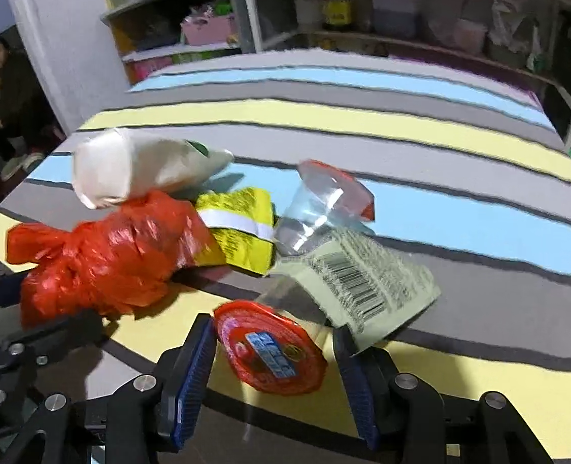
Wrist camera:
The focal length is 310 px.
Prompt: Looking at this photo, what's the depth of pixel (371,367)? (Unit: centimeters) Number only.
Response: 8.3

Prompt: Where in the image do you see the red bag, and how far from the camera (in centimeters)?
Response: (107,259), 12.7 cm

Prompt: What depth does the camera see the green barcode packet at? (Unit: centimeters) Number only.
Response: 11.2

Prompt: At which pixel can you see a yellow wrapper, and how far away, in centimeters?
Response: (242,231), 15.4 cm

